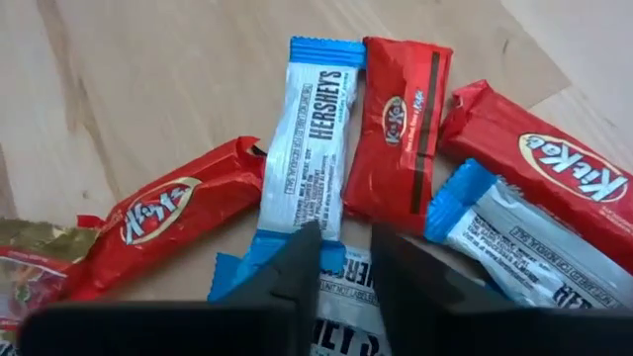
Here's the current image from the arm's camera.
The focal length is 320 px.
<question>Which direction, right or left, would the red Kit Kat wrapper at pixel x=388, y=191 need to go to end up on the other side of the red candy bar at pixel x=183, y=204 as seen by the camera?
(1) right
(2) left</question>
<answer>(2)</answer>
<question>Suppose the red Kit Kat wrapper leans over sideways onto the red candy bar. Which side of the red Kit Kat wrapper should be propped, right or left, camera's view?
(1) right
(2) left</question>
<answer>(2)</answer>
